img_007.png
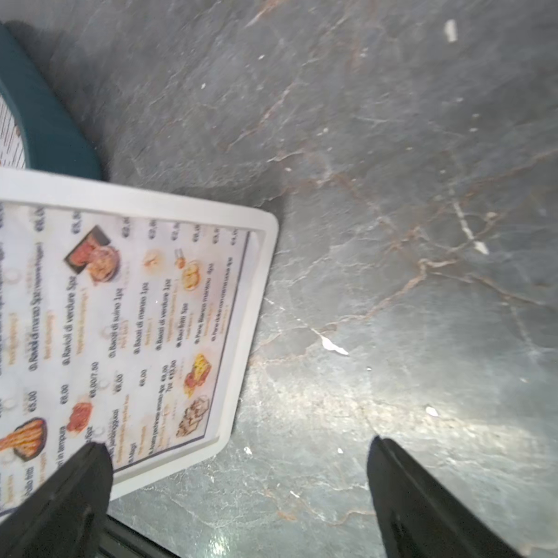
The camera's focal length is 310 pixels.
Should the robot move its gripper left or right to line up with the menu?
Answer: left
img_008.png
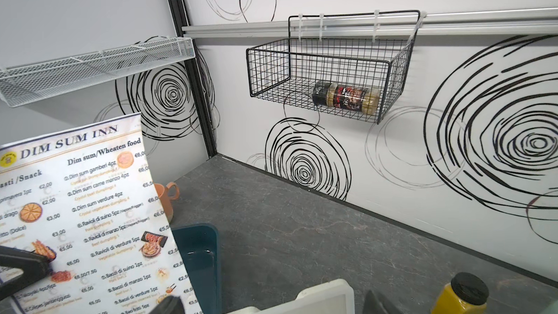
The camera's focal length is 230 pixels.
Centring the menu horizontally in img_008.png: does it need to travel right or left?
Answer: right
